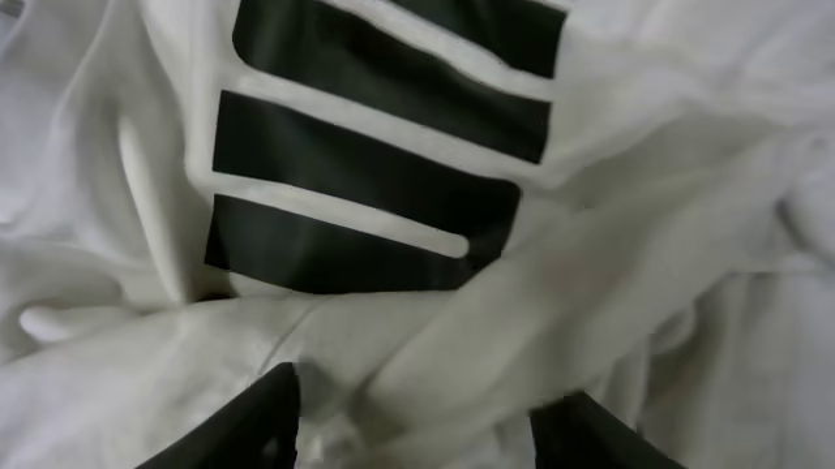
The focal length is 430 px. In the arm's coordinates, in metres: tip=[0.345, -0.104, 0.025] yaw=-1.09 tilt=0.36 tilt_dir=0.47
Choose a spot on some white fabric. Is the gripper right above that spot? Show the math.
White fabric: at (668, 181)
Going straight down, the gripper lands at: (414, 338)
Offset right in the picture ≈ 0.070 m
Offset up in the picture ≈ 0.048 m
Picture right, in the arm's axes = (cos(yaw), sin(yaw)) = (cos(-1.09), sin(-1.09)) = (0.462, -0.887)
Picture up, in the arm's axes = (-sin(yaw), cos(yaw)) = (0.887, 0.462)
Move = offset right × picture right + offset up × picture up = 0.070 × (0.462, -0.887) + 0.048 × (0.887, 0.462) = (0.075, -0.040) m
Target = tip + move = (0.345, -0.104) + (0.075, -0.040) = (0.420, -0.144) m
Length of the move = √(0.075² + (-0.040)²) = 0.085 m
Lined up (within 0.02 m)? 0.085 ≥ 0.02, so no
